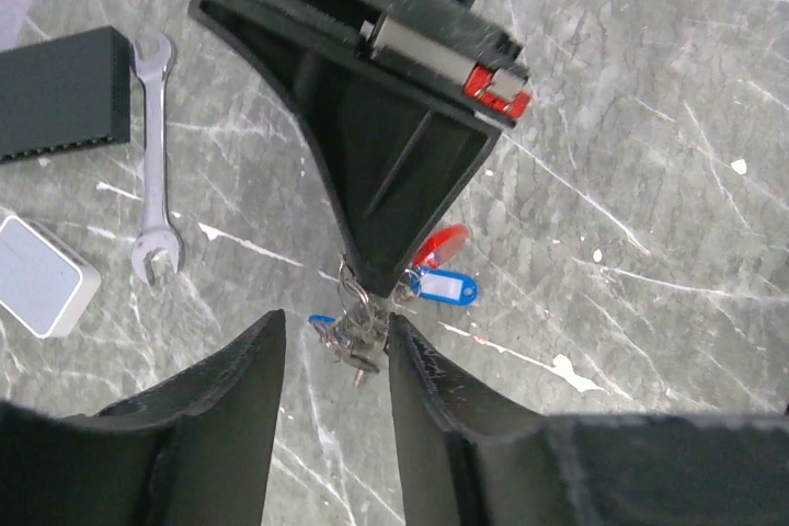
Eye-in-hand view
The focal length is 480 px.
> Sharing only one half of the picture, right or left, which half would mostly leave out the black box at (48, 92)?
Right
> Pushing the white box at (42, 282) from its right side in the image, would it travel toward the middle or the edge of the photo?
The edge
